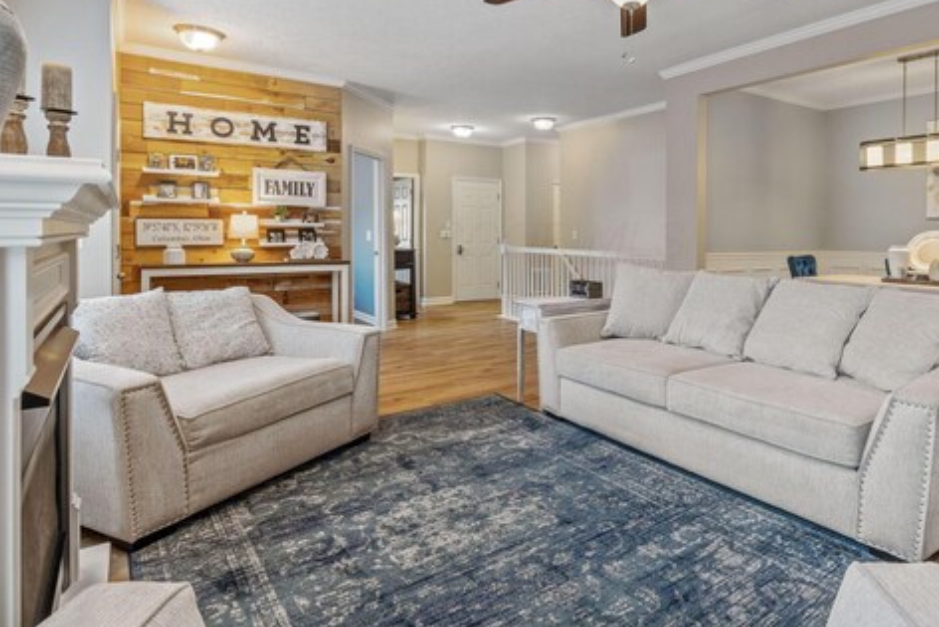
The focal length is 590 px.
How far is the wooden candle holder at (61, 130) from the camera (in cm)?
131.5
